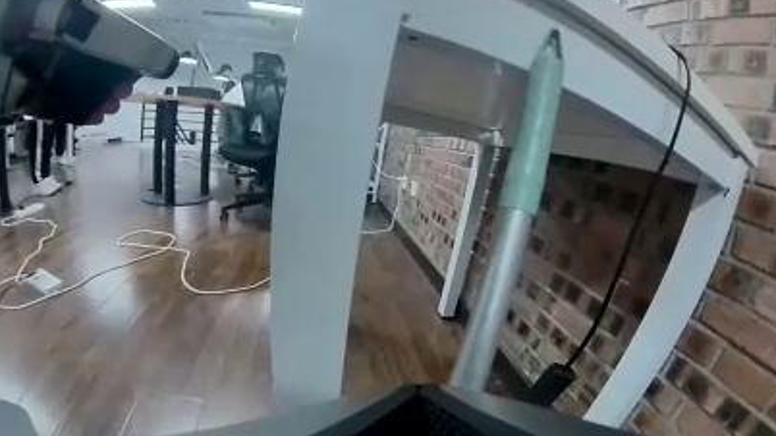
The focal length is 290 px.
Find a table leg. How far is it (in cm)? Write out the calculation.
Position in the image: (323, 184)
Endpoints: (279, 156), (370, 172)
Size in the image = sqrt((370 - 279)^2 + (172 - 156)^2) = 92 px
Real size ≈ 4.8 cm
Depth = focal length * real size / size in the image = 290 * 4.8 / 92 = 15.1 cm
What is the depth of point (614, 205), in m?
0.56
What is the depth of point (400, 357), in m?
0.88
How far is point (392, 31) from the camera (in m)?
0.13
